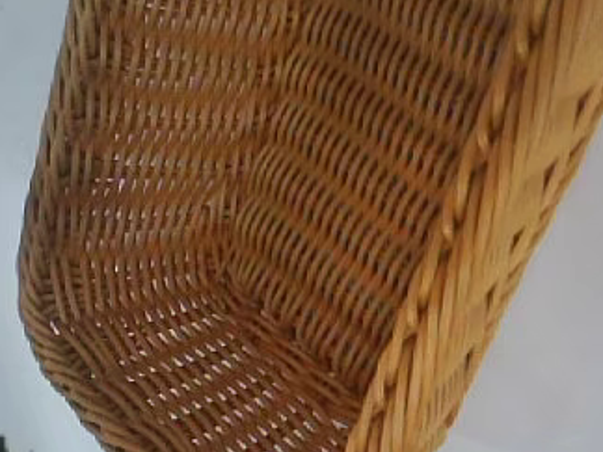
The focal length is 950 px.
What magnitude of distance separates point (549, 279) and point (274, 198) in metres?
0.124

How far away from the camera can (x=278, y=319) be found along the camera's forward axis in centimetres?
37.8

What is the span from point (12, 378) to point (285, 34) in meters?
0.286

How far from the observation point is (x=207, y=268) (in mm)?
398

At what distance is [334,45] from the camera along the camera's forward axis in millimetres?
354

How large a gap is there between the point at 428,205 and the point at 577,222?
0.055 m

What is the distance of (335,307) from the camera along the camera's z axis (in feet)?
1.174

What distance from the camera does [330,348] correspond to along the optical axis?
0.360 m

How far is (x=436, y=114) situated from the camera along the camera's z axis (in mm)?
323

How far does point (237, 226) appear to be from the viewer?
39.3 centimetres

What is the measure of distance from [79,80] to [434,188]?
0.127m

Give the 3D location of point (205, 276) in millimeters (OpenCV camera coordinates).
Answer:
(-40, 21, 396)

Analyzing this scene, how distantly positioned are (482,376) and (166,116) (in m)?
0.150

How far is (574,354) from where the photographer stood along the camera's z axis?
29.2cm

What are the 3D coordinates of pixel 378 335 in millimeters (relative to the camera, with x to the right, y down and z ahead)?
(28, 40, 344)

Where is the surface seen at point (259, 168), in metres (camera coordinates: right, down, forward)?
(-0.017, -0.023, 0.383)

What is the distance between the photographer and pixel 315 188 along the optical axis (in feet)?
1.192
